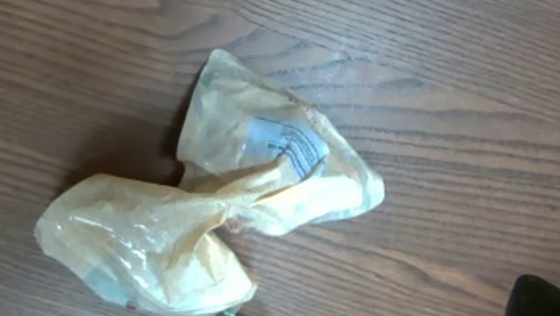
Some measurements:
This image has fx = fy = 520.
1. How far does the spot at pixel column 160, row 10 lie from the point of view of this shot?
Estimated at 0.330 m.
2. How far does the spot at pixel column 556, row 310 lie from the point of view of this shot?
Estimated at 0.086 m.
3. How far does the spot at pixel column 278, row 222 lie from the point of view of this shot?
Estimated at 0.321 m.
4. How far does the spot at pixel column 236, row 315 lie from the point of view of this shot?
Estimated at 0.371 m.
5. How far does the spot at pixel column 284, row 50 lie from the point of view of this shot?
Estimated at 0.347 m.
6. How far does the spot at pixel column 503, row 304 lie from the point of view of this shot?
Estimated at 0.401 m.
